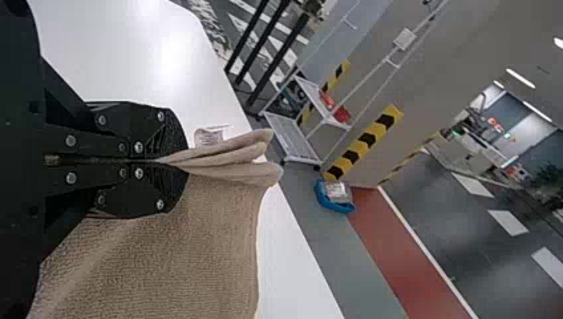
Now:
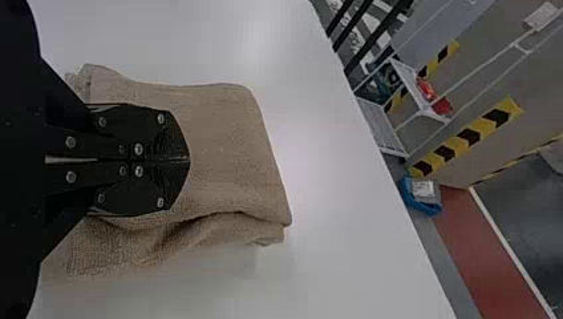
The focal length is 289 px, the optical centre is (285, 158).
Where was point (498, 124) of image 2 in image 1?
[387, 127]
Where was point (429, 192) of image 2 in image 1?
[341, 192]
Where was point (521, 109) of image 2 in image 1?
[401, 113]
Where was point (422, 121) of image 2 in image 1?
[327, 129]
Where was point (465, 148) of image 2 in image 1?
[366, 149]
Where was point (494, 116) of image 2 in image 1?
[383, 120]
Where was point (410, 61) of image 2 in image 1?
[314, 78]
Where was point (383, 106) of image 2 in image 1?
[295, 121]
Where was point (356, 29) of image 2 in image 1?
[264, 50]
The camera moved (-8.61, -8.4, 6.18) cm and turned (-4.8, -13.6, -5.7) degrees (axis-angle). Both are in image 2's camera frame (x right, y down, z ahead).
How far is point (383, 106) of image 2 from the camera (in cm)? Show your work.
Match in image 1: (295, 121)
Lens distortion: small
Corrected for the turn = (295, 121) rotated by (4.8, 13.6, 5.7) degrees = (371, 99)
Shift in x = 371 - 383 = -12 px
Pixels from centre = 371 - 285 = 86 px
Depth = (focal length * move right - pixels from centre * move ahead) / shift = (289 * (-8.61) - 86 * 6.18) / (-12) = (-2488.29 - 531.48) / (-12) = -3019.77 / (-12) = 251.6 cm
